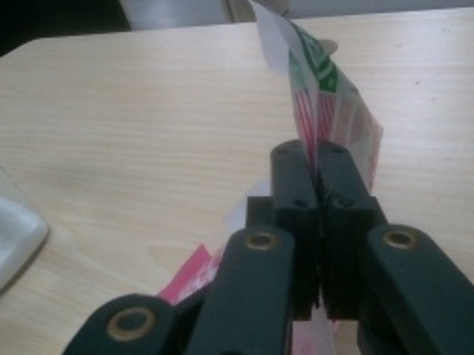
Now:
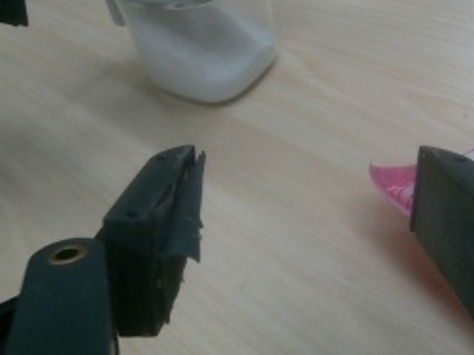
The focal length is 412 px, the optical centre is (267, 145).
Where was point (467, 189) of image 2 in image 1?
on the gripper
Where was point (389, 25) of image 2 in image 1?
[154, 176]
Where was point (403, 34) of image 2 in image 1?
[163, 184]
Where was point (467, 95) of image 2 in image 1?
[200, 239]
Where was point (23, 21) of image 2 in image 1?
moved
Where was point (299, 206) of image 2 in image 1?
out of view
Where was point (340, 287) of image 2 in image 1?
out of view
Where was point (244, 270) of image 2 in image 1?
out of view
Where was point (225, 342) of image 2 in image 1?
out of view
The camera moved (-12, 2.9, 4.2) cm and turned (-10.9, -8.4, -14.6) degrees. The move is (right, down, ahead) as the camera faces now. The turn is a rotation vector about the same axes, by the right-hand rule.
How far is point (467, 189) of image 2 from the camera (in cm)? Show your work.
In image 1: it moves with the camera, so can't triangulate
Depth by eye ~ 7.5 cm
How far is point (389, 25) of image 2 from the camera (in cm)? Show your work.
In image 1: (154, 176)
Lens distortion: small
With the camera's turn undone = (154, 176) rotated by (10.9, 8.4, 14.6) degrees = (221, 77)
Parallax in x = 221 - 389 = -168 px
Pixels from centre = 221 - 267 = -46 px
Depth = (focal length * move right - pixels from centre * move ahead) / parallax = (412 * (-12) - (-46) * 4.2) / (-168) = (-4944 - (-193.2)) / (-168) = -4750.8 / (-168) = 28.3 cm
